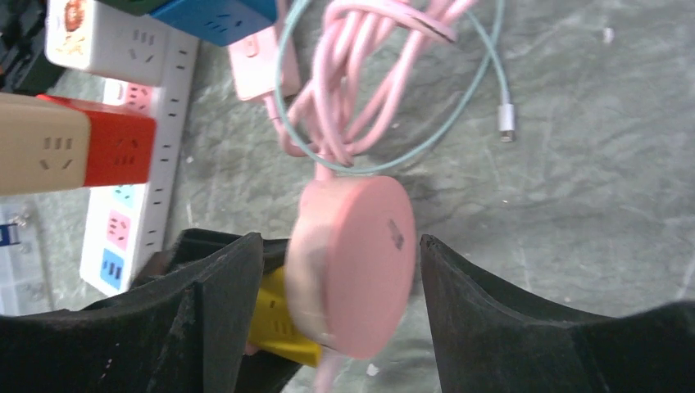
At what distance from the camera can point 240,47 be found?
0.27 metres

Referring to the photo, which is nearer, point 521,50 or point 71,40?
point 521,50

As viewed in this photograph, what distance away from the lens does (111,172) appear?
282mm

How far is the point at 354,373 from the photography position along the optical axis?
0.900ft

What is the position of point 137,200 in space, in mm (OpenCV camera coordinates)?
(-198, 5, 322)

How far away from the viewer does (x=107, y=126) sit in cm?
26.7

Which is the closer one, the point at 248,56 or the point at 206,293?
the point at 206,293

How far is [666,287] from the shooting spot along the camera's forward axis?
0.626 feet

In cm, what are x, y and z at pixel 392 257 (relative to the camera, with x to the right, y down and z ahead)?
(2.2, 3.5, 20.2)

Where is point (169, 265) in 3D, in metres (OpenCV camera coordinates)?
(-0.097, 0.037, 0.185)

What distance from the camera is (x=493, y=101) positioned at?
0.724 feet

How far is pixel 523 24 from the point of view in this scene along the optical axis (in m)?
0.21

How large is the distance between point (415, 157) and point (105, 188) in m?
0.30

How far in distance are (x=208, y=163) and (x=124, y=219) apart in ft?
0.32

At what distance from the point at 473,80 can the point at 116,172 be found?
11.05 inches

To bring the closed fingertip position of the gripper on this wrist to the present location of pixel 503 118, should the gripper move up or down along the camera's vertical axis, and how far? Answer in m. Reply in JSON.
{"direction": "up", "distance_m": 0.066}

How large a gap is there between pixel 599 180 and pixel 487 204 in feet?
0.20

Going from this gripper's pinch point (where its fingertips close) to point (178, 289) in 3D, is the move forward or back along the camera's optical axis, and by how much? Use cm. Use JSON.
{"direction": "back", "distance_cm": 6.5}

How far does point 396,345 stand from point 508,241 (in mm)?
111

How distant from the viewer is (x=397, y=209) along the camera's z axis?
8.06 inches

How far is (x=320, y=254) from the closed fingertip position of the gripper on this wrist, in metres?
0.02

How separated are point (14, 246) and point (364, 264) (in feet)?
1.59

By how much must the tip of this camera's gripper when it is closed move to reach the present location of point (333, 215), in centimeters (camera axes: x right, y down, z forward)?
(-0.4, -0.9, 1.8)

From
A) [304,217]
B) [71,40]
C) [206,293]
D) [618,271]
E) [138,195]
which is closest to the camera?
[206,293]

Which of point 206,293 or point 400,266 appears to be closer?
point 206,293

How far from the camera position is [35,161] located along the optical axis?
0.729ft

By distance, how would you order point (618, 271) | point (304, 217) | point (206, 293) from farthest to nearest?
point (618, 271)
point (304, 217)
point (206, 293)
